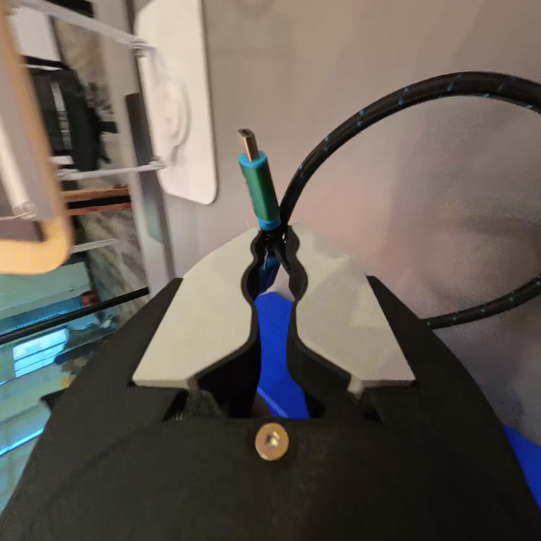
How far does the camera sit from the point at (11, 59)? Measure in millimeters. 205 mm
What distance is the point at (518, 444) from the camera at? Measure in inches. 6 in
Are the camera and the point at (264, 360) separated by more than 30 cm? no
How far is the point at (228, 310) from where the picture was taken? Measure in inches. 3 in
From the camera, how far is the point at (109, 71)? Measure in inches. 19 in
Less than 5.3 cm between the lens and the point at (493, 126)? no
